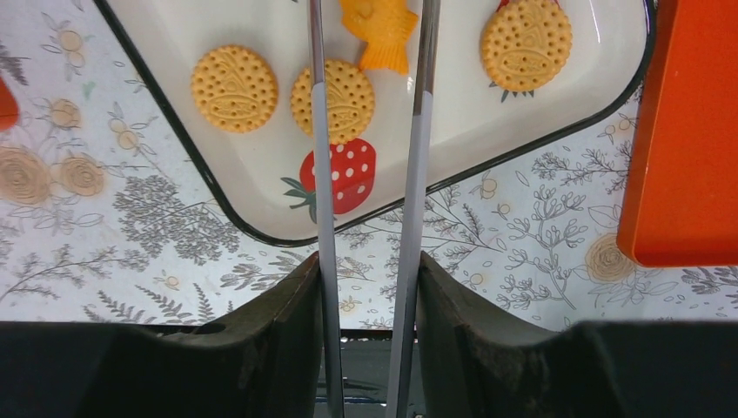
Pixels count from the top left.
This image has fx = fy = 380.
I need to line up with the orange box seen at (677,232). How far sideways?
Right: 21.0 cm.
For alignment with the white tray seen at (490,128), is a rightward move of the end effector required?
Yes.
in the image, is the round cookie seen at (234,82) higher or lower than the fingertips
Higher.
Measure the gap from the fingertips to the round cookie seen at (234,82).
About 13.6 cm.
